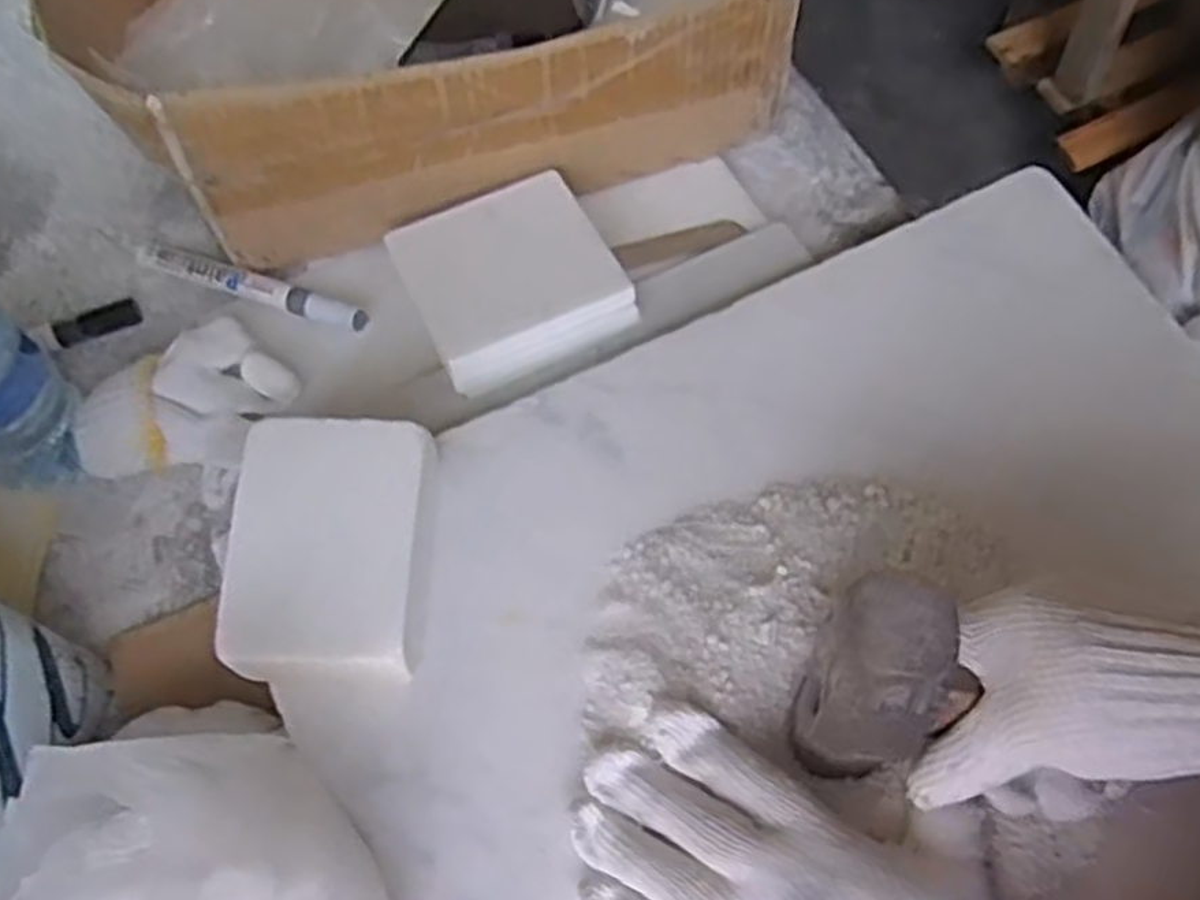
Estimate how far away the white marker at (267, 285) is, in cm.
56.4
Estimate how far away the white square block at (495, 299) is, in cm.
54.3
